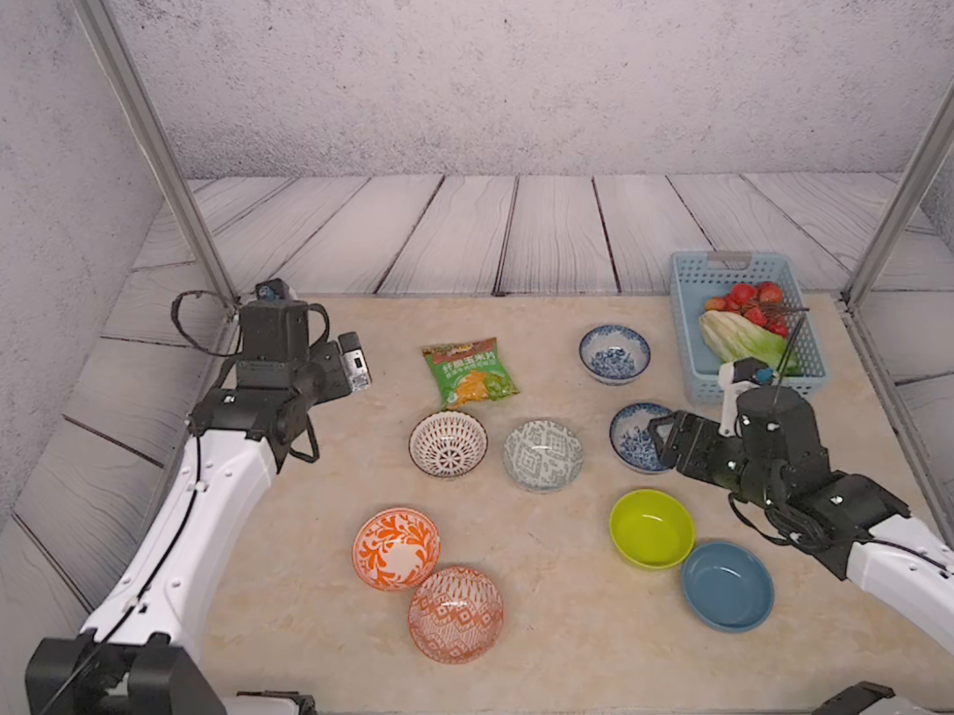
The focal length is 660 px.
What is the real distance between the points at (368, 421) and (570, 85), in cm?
60.6
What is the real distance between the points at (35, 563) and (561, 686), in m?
0.633
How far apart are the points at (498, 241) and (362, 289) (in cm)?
28.3
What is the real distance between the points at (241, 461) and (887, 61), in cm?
99.1
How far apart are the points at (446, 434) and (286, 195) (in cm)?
48.8
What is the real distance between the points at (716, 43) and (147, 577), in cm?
91.8
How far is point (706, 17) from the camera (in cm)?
89.3
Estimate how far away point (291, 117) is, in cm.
100.7
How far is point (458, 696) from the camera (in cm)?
80.2
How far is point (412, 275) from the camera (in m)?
1.239
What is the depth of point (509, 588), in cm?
88.8
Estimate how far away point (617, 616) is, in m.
0.863
